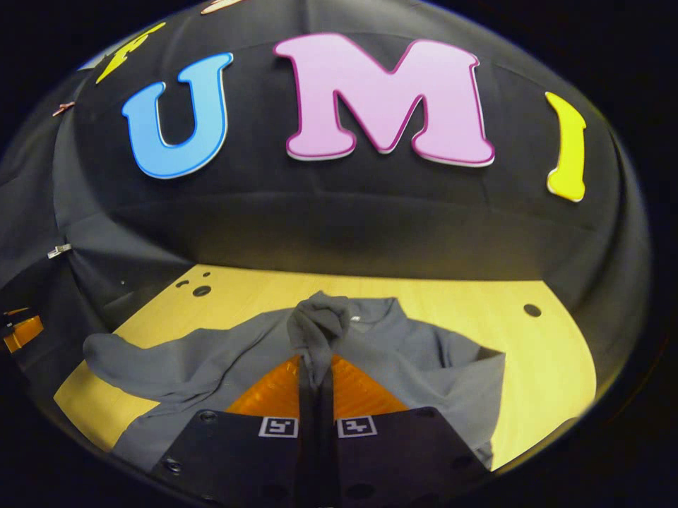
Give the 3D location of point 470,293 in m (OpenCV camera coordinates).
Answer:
(0.324, 0.104, 0.483)

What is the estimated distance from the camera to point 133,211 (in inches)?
16.29

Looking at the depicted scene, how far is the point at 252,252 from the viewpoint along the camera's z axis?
21.20 inches

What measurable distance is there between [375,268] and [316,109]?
1.317 ft

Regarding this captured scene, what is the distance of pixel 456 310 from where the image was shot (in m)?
0.432

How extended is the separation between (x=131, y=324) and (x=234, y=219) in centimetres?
43.2

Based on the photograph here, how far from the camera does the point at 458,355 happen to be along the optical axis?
0.289 metres

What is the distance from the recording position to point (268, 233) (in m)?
0.483

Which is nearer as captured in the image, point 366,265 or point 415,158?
point 415,158

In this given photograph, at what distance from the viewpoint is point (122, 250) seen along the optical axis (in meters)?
0.433

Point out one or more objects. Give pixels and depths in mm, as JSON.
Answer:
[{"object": "outstretched sleeve", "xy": [146, 363], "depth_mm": 238}]

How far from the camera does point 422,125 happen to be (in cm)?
29.4

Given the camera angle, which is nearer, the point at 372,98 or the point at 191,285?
the point at 372,98

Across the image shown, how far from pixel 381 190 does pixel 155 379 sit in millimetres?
538

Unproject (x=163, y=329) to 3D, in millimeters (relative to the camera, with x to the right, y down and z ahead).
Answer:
(-400, 199, 381)

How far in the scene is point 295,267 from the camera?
563 millimetres

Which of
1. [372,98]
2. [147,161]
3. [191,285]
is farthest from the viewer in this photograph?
[191,285]

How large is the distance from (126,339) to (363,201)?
0.653 m
